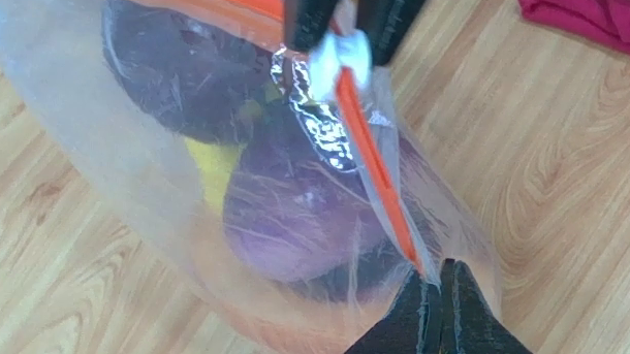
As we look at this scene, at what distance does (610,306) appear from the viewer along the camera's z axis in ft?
1.025

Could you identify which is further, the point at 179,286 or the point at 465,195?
the point at 179,286

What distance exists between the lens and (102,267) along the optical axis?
44.9 cm

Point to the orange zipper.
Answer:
[373, 168]

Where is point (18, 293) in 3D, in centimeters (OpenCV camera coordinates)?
(-18.5, 7.5, 46.7)

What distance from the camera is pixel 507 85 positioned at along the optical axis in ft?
1.256

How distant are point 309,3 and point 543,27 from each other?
0.300 metres

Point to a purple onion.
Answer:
(295, 210)

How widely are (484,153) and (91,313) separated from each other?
0.258 m

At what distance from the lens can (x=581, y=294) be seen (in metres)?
0.320

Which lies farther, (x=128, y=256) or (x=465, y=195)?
(x=128, y=256)

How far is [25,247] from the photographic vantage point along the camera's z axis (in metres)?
0.481

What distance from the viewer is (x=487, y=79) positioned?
389 millimetres

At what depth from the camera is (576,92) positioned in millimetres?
363

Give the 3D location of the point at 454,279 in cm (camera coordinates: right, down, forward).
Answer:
(2.8, 2.0, 13.0)

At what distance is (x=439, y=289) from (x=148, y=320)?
1.065 feet

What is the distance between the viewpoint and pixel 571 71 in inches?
14.55
